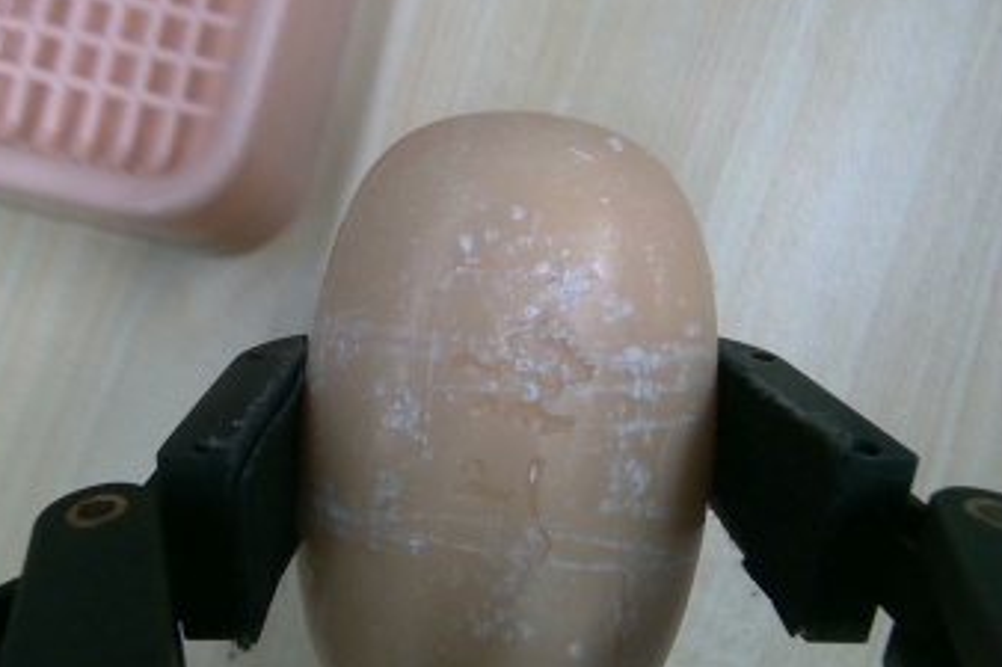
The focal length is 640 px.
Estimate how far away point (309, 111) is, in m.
0.140
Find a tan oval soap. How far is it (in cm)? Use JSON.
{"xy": [511, 377], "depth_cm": 7.2}
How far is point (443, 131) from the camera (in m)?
0.082
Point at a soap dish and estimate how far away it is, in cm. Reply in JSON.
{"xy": [120, 102], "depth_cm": 13.0}
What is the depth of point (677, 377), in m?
0.076
